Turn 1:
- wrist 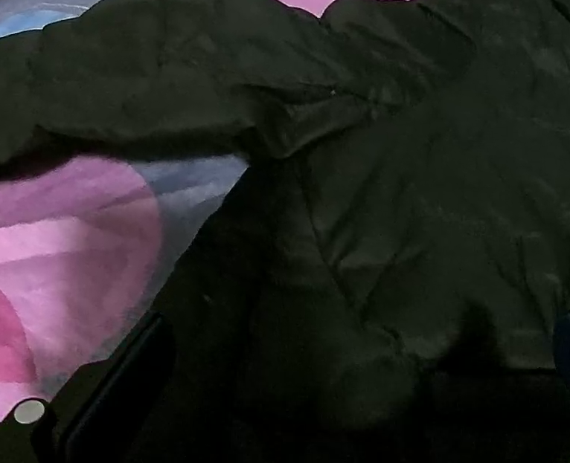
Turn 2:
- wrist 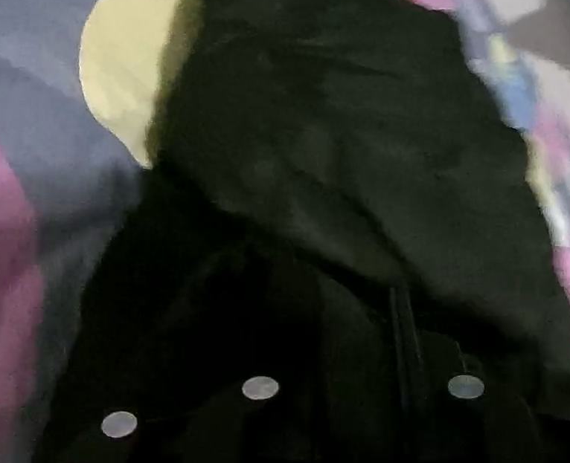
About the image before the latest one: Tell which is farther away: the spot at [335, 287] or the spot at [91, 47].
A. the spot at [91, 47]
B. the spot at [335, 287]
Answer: A
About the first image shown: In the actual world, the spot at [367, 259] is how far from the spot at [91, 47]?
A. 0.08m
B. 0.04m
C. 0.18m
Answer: C
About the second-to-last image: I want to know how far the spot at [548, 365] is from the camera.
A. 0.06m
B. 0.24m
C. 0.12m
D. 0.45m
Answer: C
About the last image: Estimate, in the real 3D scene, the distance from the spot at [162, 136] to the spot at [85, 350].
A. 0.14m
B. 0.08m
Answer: B
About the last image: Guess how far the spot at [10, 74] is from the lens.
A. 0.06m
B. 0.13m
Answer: B
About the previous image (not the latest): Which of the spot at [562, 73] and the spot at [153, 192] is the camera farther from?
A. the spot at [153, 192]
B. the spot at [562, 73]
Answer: B
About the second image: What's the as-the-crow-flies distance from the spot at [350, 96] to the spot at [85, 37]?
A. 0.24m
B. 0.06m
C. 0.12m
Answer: C
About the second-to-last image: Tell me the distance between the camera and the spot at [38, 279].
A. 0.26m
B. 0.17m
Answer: B
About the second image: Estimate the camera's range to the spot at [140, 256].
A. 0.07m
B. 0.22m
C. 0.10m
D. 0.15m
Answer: D
